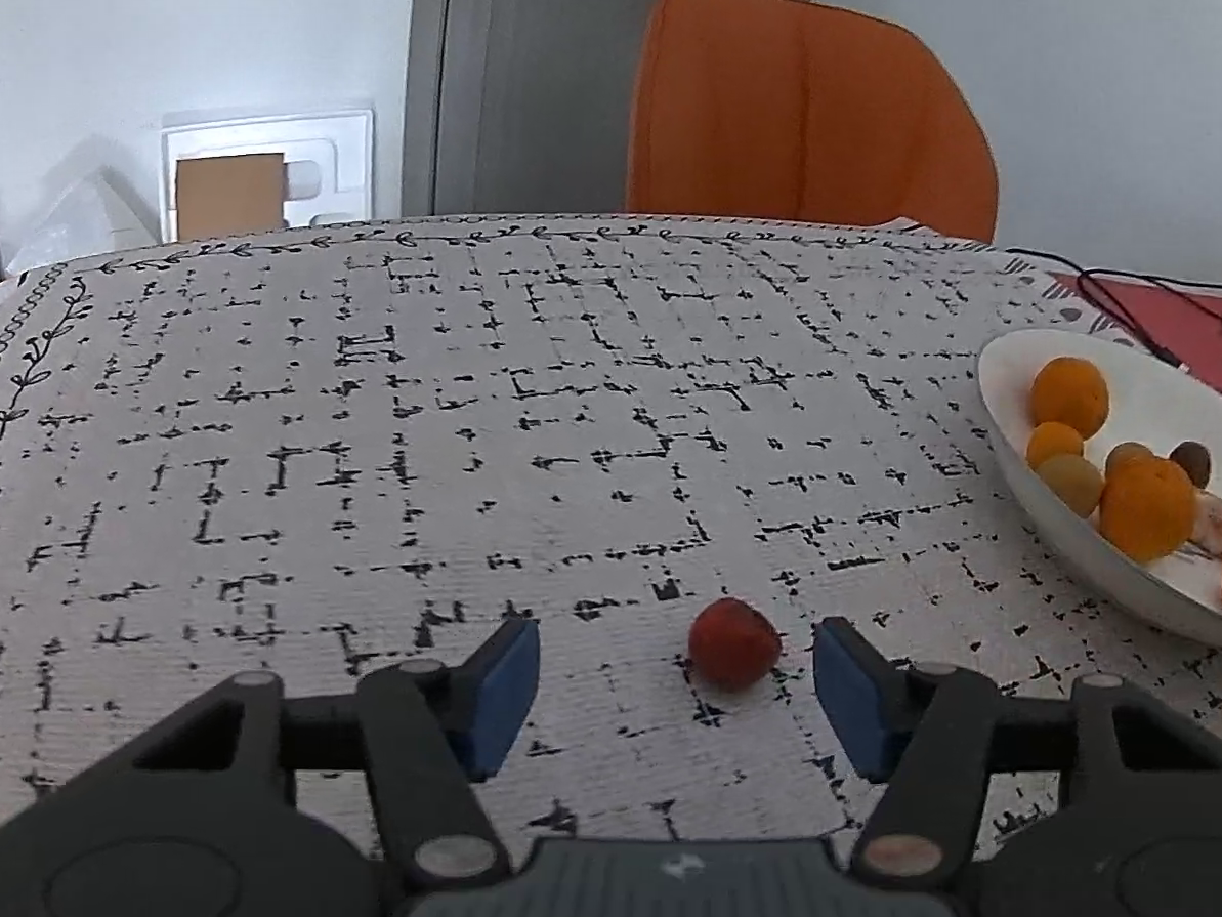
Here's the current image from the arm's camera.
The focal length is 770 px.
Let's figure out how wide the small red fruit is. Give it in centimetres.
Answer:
about 2.3 centimetres
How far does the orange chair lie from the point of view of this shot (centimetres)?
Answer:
about 75.9 centimetres
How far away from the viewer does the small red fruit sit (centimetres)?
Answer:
about 18.9 centimetres
